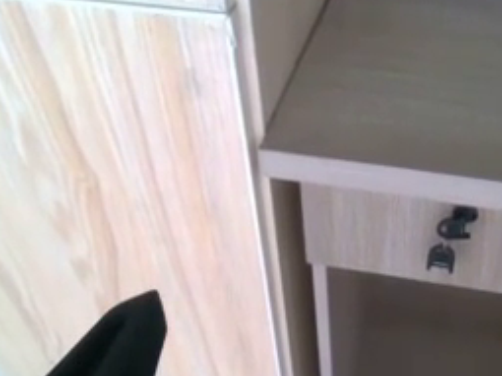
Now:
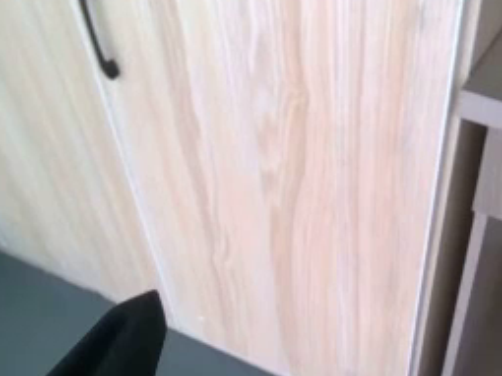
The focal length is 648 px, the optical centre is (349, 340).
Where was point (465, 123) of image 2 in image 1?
[273, 181]
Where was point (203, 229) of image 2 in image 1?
[26, 326]
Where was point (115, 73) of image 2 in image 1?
out of view
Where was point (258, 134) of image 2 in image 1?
[54, 224]
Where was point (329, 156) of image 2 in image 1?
[139, 234]
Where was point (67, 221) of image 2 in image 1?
out of view
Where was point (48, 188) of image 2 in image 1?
out of view
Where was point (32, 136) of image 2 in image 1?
out of view
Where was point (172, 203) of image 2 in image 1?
out of view
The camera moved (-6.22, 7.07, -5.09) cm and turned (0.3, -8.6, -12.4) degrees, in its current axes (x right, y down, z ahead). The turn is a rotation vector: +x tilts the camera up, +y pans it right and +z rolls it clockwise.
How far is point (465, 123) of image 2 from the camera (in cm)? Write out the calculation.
Match in image 1: (273, 181)
Lens distortion: small
Corrected for the turn = (273, 181) rotated by (-0.3, 8.6, 12.4) degrees = (405, 183)
Shift in x = 405 - 465 = -60 px
Pixels from centre = 405 - 349 = 56 px
Depth = (focal length × move right - pixels from centre × move ahead) / shift = (648 × (-6.22) - 56 × (-5.09)) / (-60) = (-4030.56 - (-285.04)) / (-60) = -3745.52 / (-60) = 62.4 cm
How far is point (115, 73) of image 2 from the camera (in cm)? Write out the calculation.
Match in image 1: out of view, so can't triangulate
Depth by eye ≈ 75.2 cm
